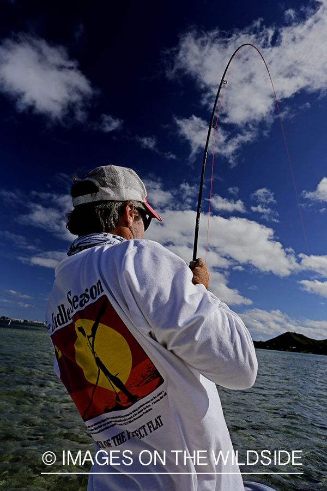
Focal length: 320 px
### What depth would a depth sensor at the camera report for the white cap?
34.8 inches.

